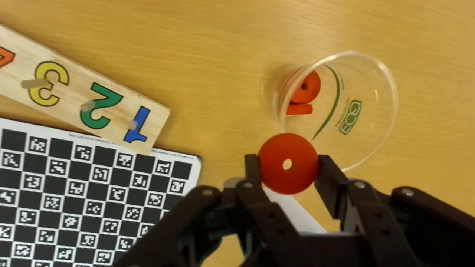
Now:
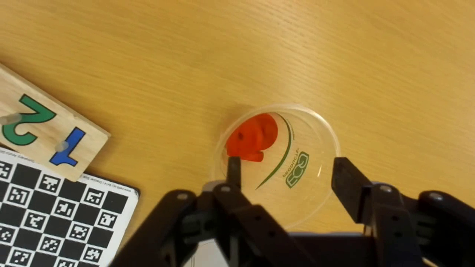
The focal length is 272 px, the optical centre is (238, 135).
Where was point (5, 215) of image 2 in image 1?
[92, 192]
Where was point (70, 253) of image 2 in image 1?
[150, 219]
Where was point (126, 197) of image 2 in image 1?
[190, 164]
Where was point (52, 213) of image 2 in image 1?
[130, 186]
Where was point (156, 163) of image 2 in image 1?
[212, 130]
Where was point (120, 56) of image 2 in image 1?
[168, 34]
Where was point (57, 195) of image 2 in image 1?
[132, 169]
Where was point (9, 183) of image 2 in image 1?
[92, 164]
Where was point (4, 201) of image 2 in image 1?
[90, 180]
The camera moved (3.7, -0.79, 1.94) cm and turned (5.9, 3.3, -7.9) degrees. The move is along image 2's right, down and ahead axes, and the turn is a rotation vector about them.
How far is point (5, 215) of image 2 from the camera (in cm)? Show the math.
Same point in image 1: (92, 192)
Lens distortion: small
With the camera's turn undone = (92, 192) rotated by (-5.9, -3.3, 7.9) degrees = (58, 201)
Disparity in x = 58 - 5 = 53 px
Pixels from centre = 58 - 238 = -180 px
Depth = (focal length · move right - pixels from centre · move ahead) / disparity = (272 · 3.7 - (-180) · 1.94) / 53 = (1006.4 - (-349.2)) / 53 = 1355.6 / 53 = 25.6 cm
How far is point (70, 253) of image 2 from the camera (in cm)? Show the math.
Same point in image 1: (150, 219)
Lens distortion: small
With the camera's turn undone = (150, 219) rotated by (-5.9, -3.3, 7.9) degrees = (115, 238)
Disparity in x = 115 - 70 = 45 px
Pixels from centre = 115 - 238 = -123 px
Depth = (focal length · move right - pixels from centre · move ahead) / disparity = (272 · 3.7 - (-123) · 1.94) / 45 = (1006.4 - (-238.62)) / 45 = 1245.02 / 45 = 27.7 cm
